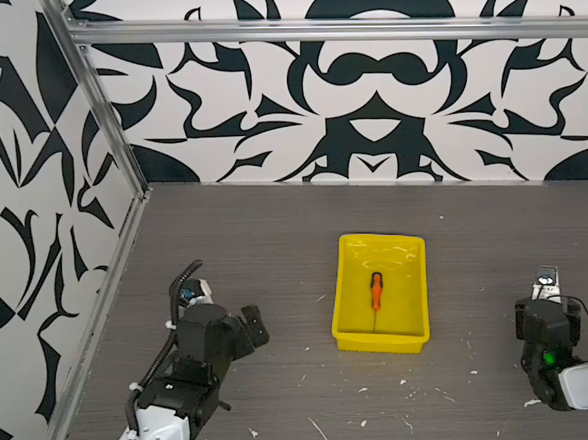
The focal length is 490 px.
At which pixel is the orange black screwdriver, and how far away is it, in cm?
(377, 280), 102.6 cm
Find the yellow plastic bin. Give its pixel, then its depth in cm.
(400, 324), 99.1 cm
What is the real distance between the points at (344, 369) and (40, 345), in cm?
56.0
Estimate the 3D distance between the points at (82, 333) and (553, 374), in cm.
91.6
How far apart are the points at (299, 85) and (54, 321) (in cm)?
68.2
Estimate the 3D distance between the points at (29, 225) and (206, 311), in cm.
43.9
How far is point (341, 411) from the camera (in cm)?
88.0
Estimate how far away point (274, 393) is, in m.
0.897
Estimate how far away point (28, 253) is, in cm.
86.8
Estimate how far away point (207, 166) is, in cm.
124.5
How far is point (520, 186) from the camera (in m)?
1.262
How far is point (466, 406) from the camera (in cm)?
88.4
